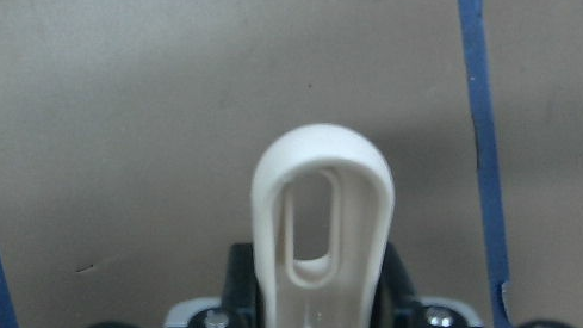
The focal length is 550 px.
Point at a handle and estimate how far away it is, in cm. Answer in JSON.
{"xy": [318, 298], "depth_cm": 15.4}
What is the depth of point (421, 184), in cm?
24.9
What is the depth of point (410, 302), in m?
0.121
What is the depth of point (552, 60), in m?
0.240
